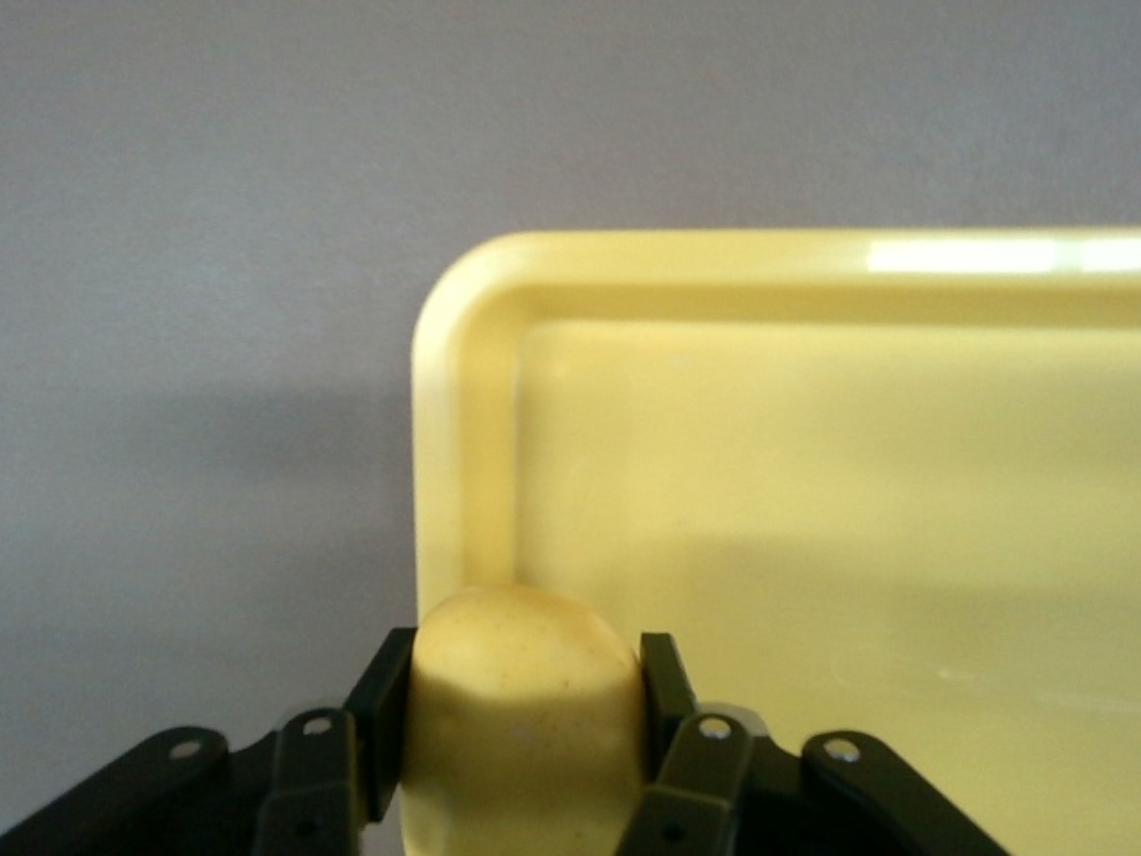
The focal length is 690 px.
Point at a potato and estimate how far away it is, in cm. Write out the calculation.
Pixel: (525, 730)
Edge pixels: (407, 720), (644, 720)
Size in pixels = 644 - 407 = 237 px
True size ~ 4.6 cm
Depth = focal length * true size / size in pixels = 690 * 4.6 / 237 = 13.4 cm
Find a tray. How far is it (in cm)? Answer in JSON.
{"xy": [838, 459], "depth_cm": 21.6}
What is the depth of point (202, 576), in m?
0.270
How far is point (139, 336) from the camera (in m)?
0.261
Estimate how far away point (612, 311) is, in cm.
21.8
